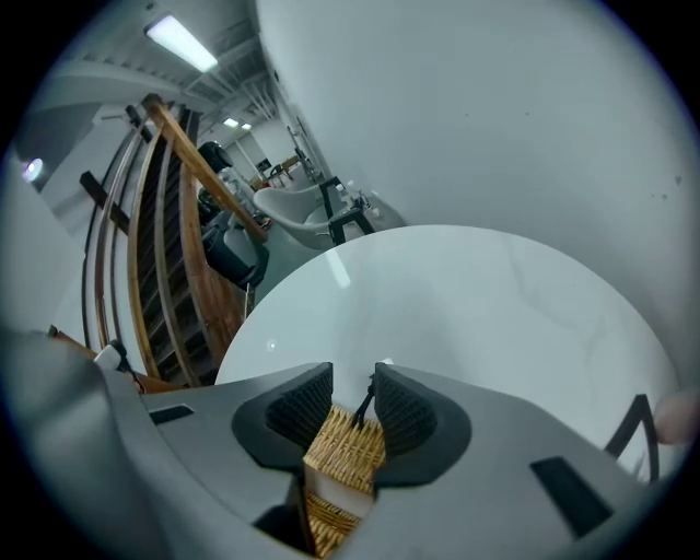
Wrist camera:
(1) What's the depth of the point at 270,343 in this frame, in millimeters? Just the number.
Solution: 214
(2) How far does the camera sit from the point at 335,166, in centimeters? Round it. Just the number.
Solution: 148
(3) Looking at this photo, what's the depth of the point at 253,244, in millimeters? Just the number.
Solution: 1755
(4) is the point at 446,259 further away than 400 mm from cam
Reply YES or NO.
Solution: NO.
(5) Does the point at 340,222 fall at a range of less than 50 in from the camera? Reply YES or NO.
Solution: YES.
